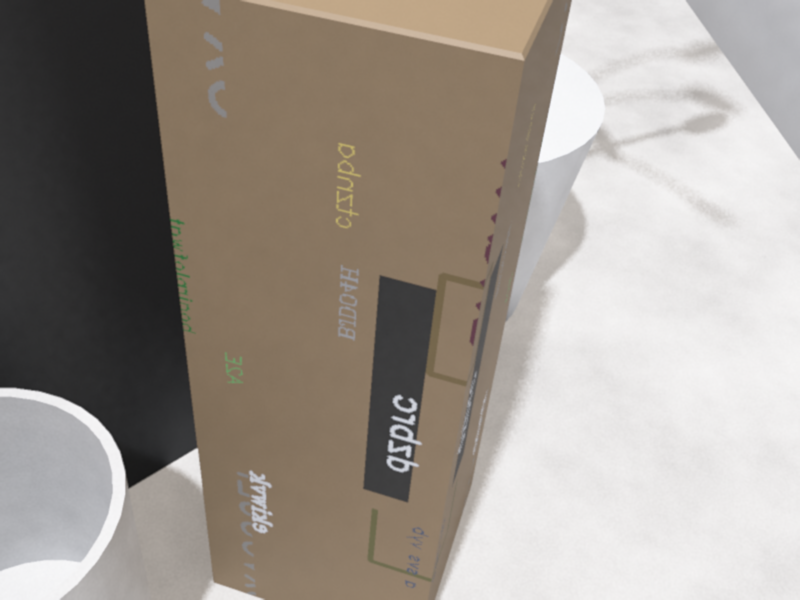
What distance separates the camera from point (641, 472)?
0.355 m

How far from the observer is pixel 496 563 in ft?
1.051

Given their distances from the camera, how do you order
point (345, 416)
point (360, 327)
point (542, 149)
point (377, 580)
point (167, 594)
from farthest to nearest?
point (542, 149) > point (167, 594) > point (377, 580) > point (345, 416) > point (360, 327)

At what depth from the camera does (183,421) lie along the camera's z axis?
0.333 m

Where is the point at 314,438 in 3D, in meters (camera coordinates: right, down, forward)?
(-0.022, 0.036, 0.239)

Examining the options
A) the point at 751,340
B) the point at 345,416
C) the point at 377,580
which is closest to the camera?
the point at 345,416

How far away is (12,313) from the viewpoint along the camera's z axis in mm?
253

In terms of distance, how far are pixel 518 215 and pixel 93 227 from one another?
12.0 cm

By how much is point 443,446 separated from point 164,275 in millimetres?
114

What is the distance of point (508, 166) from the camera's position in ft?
0.571

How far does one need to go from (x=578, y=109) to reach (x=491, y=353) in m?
0.137

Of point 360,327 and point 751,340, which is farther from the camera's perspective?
point 751,340

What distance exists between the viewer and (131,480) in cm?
33.0

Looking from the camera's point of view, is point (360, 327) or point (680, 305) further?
point (680, 305)

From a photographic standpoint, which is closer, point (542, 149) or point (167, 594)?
point (167, 594)

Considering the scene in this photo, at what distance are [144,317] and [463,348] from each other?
0.427 feet

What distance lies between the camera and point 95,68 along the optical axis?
230mm

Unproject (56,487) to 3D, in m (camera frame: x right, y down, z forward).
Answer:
(-0.104, 0.057, 0.277)

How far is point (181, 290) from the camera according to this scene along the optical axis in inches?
8.59

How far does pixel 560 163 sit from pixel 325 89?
0.588 feet

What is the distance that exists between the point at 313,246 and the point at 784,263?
0.341 m

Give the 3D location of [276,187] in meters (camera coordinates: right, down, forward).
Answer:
(-0.026, -0.023, 0.189)

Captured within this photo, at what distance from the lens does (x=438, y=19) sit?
16.2 cm
